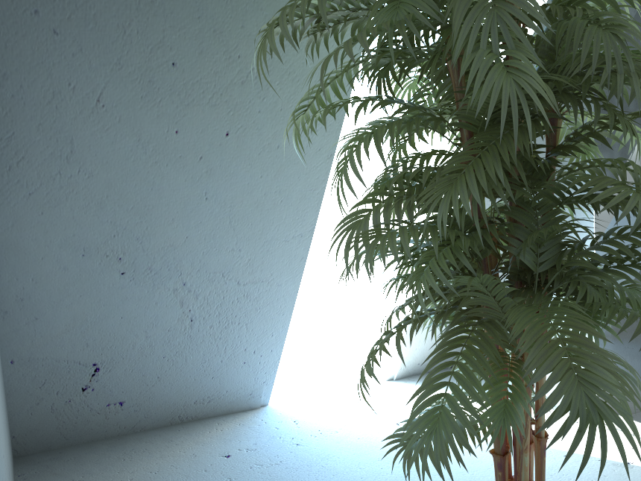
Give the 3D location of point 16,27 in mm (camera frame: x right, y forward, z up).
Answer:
(-762, 1685, 532)

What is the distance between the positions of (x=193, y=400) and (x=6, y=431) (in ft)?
2.93

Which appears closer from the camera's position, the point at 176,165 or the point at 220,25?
the point at 220,25

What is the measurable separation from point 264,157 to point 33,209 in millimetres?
739

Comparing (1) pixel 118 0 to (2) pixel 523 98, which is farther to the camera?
(1) pixel 118 0

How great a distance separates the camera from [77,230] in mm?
2148

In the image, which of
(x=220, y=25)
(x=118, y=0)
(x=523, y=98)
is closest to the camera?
(x=523, y=98)

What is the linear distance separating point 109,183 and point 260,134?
50cm

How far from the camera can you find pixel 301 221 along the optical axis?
2.50 m

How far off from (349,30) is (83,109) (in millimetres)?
821

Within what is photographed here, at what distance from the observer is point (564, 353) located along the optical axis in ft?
3.40

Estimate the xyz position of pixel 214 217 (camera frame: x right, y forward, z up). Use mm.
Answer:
(-371, 2326, 81)

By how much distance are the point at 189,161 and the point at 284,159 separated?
33 cm

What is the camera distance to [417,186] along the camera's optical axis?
1309 mm

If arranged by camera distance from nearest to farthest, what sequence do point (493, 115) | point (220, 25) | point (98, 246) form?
point (493, 115) < point (220, 25) < point (98, 246)

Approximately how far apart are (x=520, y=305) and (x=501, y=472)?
456mm

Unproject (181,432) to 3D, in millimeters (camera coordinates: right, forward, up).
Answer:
(-614, 2934, -847)

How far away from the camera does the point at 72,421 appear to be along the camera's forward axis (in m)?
2.75

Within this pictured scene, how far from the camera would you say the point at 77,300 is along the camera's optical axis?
2.34 meters

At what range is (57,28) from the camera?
1.72 m

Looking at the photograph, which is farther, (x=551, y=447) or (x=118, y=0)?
(x=551, y=447)

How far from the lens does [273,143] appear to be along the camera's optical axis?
222 cm

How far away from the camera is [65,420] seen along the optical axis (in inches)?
107
